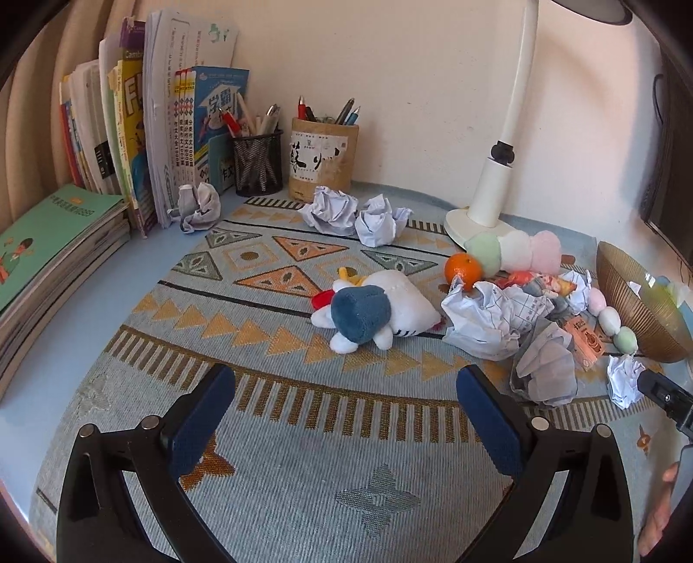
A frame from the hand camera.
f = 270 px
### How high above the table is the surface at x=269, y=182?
19 mm.

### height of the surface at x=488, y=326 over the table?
37 mm.

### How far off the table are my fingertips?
40 mm.

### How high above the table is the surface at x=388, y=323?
24 mm.

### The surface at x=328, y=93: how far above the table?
166 mm.

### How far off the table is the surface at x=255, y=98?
155 mm.

